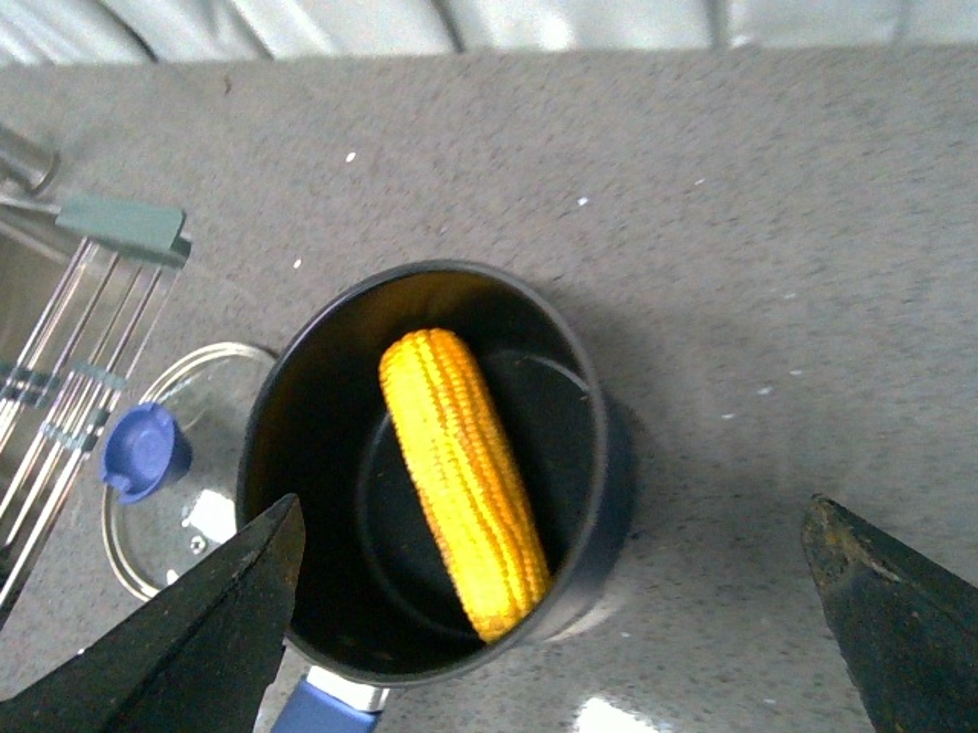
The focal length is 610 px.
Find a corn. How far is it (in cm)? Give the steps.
Pixel: (456, 451)
Edge pixels: (420, 498), (513, 464)
Span in pixels = √((513 - 420)² + (498 - 464)²) = 99 px
Real span ≈ 4.6 cm
Distance from the camera = focal length × real span / span in pixels = 610 × 4.6 / 99 = 28.3 cm
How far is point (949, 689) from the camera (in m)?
0.073
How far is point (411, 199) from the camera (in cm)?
41.7
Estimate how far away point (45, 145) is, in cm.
69.2
